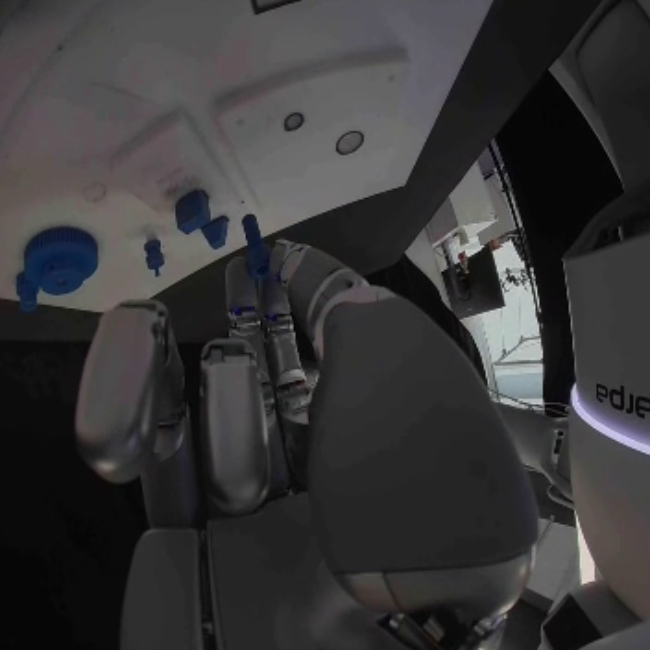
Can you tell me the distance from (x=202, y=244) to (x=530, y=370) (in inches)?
172.75

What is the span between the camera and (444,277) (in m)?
1.786

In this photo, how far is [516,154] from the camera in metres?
0.886

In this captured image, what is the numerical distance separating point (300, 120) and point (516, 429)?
54.7 centimetres

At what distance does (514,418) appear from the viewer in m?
0.410

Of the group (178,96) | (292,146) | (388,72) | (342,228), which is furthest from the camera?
(342,228)

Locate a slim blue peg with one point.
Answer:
[252, 237]

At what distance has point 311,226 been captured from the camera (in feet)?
0.972

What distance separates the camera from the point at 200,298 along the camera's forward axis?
35.9 centimetres

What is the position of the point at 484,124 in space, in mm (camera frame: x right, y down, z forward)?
(159, -166, 191)

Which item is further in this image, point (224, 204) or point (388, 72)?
point (224, 204)

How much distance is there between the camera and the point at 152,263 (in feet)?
0.530

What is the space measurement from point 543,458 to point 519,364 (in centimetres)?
395.7

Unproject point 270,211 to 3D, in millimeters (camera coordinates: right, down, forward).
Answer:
(-52, -86, 224)

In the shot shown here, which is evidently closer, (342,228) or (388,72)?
(388,72)

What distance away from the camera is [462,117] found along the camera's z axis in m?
0.177

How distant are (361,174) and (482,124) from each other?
0.136 m

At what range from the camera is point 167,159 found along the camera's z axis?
11.7 centimetres
